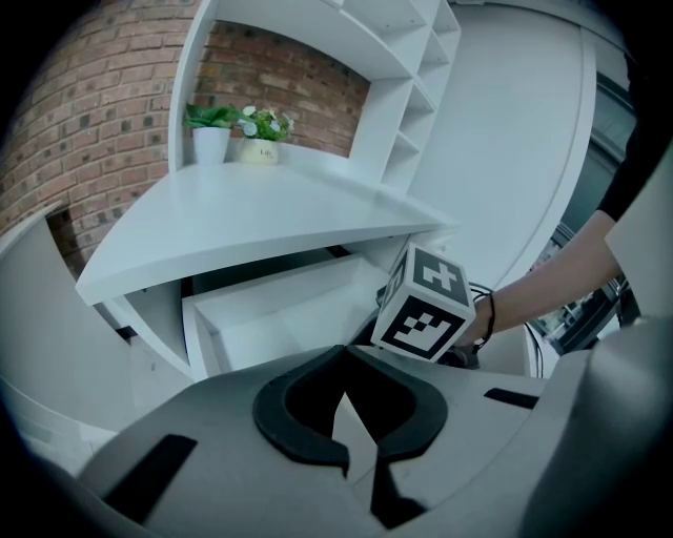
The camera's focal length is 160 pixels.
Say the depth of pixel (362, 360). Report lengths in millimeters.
84 mm
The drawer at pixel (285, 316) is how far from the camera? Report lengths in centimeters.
27.9 cm
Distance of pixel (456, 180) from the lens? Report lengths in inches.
30.1 in
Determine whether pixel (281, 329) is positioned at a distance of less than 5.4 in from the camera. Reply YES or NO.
NO
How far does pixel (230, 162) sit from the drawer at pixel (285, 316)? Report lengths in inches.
19.5 in
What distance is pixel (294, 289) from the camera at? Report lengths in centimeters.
27.8 cm
